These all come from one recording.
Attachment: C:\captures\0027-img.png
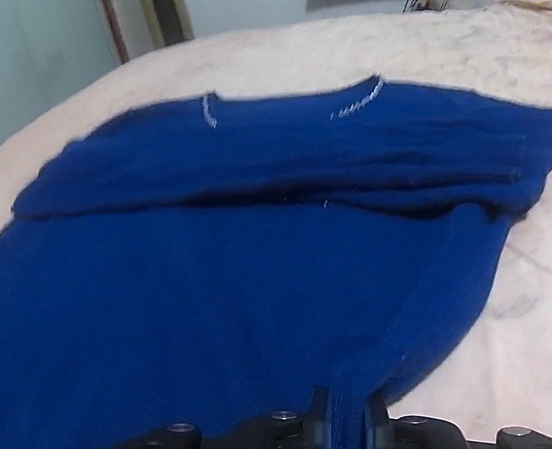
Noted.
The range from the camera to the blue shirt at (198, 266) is 25.8 cm.
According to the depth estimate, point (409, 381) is 15.2 cm from the camera.
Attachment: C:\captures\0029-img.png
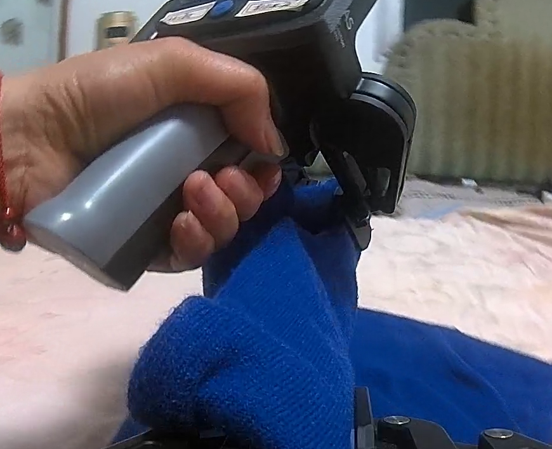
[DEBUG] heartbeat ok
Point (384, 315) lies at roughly 37.2 cm from the camera.
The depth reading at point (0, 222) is 13.9 cm.
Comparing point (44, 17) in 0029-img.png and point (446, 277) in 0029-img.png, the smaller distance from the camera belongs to point (446, 277) in 0029-img.png.
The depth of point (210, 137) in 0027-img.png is 41.5 cm.
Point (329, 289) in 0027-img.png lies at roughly 21.8 cm from the camera.
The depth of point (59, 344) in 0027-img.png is 22.6 cm.
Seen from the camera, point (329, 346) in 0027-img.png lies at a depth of 17.0 cm.
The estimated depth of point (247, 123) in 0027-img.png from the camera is 42.3 cm.
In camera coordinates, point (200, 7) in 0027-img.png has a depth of 160.7 cm.
